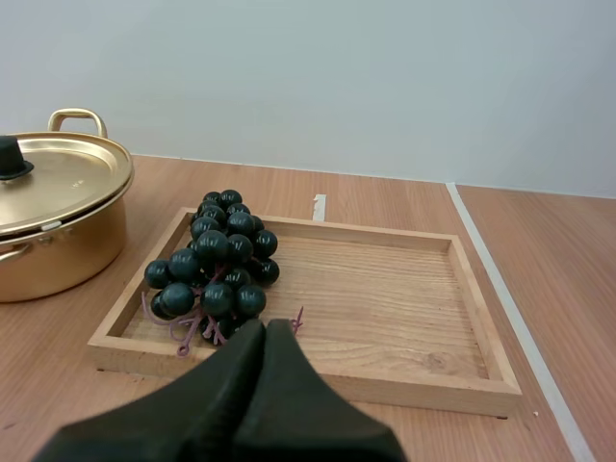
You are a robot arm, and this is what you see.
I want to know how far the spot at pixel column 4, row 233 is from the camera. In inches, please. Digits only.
8.8
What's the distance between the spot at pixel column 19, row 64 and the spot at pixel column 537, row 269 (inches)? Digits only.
23.9
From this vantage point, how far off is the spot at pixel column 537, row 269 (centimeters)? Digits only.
35.0
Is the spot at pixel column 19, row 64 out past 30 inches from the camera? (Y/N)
N
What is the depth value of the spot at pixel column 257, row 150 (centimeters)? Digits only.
47.4
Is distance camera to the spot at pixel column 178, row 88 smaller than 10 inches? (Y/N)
N
